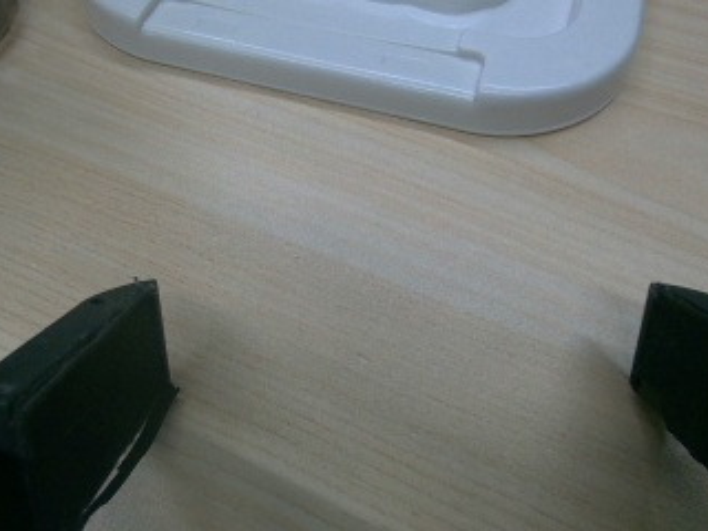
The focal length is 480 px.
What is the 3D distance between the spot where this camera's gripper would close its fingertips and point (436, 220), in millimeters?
20

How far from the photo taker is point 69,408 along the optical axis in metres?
0.063

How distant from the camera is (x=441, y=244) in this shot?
111 millimetres

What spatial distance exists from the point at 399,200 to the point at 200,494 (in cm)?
7.5

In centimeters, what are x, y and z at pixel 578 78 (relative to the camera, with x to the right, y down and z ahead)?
(5.5, -4.6, 11.8)

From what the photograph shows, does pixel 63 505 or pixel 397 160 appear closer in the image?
pixel 63 505

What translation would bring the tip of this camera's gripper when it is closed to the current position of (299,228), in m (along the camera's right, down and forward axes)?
(-0.022, -0.015, 0.001)

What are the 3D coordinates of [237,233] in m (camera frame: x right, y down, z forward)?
(-0.027, -0.008, 0.113)

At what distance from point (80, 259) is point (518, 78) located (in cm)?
11.3

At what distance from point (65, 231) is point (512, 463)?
0.111 meters

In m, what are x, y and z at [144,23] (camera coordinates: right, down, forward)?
(-0.058, -0.067, 0.132)

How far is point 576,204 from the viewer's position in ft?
0.380

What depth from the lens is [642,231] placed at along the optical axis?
11.2 cm

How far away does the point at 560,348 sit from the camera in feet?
0.327

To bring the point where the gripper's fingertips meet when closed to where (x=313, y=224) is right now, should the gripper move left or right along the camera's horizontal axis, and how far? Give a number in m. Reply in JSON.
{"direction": "left", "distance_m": 0.019}

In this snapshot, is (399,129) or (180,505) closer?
(180,505)

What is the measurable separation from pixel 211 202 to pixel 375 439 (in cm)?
6.7

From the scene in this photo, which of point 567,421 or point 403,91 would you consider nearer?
point 567,421

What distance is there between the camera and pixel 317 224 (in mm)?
114

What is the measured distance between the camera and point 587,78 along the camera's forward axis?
0.387ft

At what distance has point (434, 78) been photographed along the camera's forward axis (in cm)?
12.1

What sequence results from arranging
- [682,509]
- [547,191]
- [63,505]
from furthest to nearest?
[547,191], [682,509], [63,505]

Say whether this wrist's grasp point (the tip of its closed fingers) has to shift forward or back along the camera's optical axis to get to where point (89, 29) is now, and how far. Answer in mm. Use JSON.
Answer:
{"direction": "forward", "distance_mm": 34}

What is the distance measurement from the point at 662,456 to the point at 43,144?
15.9cm

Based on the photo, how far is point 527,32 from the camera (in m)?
0.135

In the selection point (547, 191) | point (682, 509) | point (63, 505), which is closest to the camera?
point (63, 505)

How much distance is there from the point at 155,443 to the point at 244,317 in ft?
0.096
